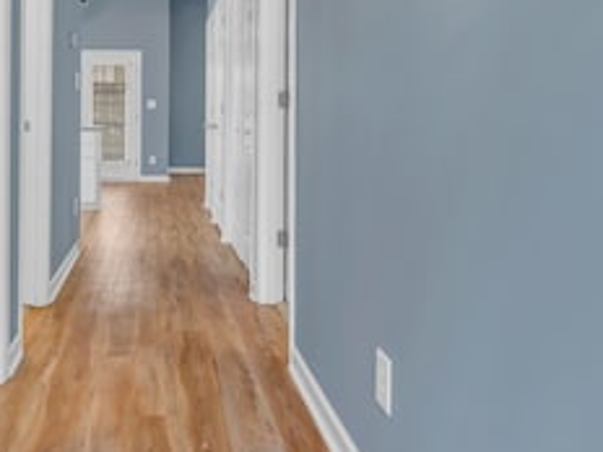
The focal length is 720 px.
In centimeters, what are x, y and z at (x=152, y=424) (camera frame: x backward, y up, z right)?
(-226, -59, -47)

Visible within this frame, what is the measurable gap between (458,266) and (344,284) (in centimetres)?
77

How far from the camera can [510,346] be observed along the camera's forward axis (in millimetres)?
1199

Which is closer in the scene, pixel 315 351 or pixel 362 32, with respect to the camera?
pixel 362 32

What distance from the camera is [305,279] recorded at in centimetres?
261

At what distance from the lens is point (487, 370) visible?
4.18 feet

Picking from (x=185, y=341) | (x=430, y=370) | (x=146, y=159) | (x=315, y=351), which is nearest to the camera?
(x=430, y=370)

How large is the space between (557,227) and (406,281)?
0.59 m

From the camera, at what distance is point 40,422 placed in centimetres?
220

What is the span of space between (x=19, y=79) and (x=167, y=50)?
7567 mm

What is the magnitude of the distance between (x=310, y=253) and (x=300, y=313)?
263 millimetres

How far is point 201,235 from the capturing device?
5701 millimetres

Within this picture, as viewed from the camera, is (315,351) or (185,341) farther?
(185,341)

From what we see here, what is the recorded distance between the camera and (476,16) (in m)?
1.23

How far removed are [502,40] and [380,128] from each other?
61 cm

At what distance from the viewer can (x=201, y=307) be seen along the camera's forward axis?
3622 millimetres

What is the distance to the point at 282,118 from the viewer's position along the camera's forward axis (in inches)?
138

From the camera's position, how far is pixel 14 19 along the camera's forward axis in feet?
7.78

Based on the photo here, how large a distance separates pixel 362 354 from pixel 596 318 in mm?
1004

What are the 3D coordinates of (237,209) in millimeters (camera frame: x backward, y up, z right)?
(-4880, 125, -450)

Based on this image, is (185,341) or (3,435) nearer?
(3,435)

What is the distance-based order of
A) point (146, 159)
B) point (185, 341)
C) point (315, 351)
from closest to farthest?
point (315, 351) → point (185, 341) → point (146, 159)

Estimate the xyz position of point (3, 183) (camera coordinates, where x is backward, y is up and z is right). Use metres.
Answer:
(-2.29, 0.14, -1.00)
